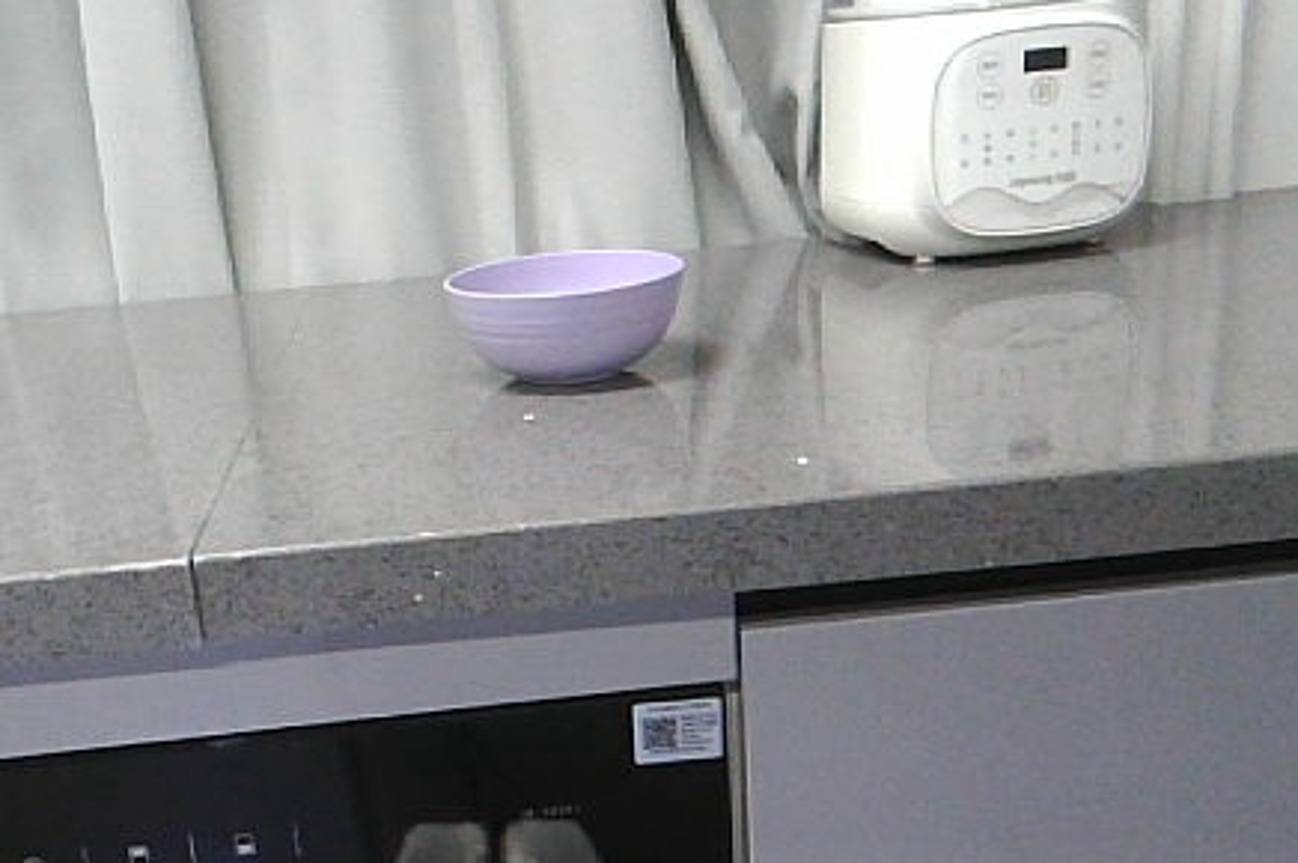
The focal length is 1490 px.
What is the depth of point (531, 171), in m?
1.217
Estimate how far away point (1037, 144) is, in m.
0.996
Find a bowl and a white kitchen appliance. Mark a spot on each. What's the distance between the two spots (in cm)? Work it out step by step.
Bowl: pixel (549, 313), depth ≈ 77.7 cm
White kitchen appliance: pixel (986, 52), depth ≈ 97.4 cm
Gap in the image plane ≈ 35.3 cm
Depth gap = 97.4 - 77.7 = 19.7 cm
Total distance = √(gap in the image plane² + depth gap²) = √(35.3² + 19.7²) = 40.4 cm
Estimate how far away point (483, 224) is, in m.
1.221
